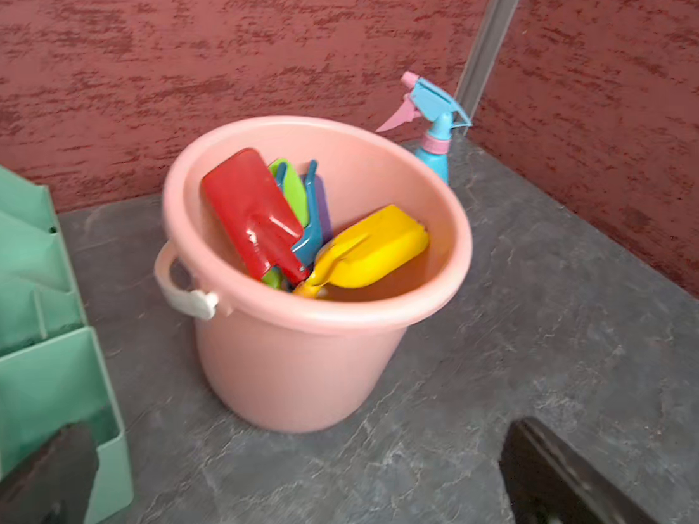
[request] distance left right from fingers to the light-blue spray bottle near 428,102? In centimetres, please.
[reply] 14.0 centimetres right.
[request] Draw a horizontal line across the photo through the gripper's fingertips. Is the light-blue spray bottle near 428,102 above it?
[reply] Yes.
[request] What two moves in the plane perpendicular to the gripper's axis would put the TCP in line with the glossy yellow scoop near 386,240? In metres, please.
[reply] Move the gripper 0.070 metres right and 0.093 metres down.
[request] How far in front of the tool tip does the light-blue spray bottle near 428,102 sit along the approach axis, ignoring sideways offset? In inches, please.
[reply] Around 15.4 inches to go.
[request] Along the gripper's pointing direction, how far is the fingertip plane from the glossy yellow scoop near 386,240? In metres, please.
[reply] The glossy yellow scoop near 386,240: 0.227 metres.
